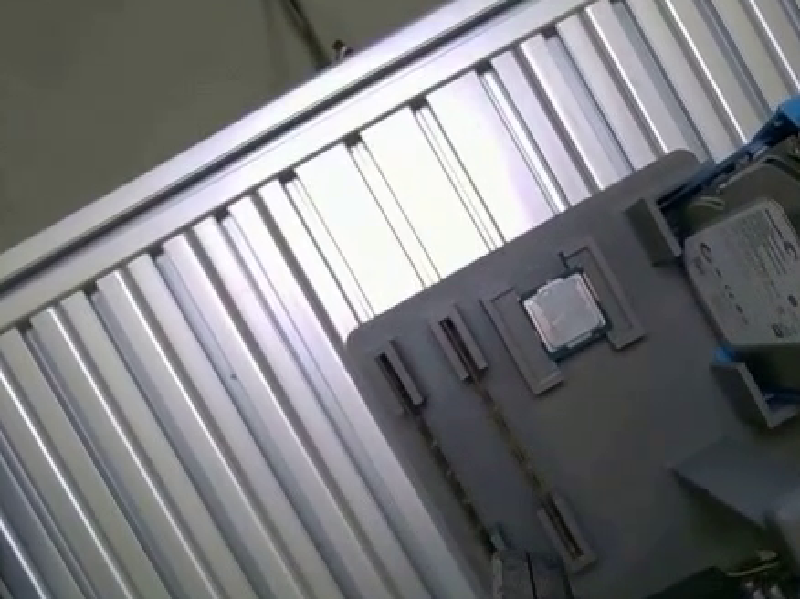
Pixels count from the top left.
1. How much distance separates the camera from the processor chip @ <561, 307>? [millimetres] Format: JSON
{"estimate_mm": 361}
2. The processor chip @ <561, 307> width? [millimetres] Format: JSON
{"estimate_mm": 33}
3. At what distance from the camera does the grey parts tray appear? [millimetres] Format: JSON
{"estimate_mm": 372}
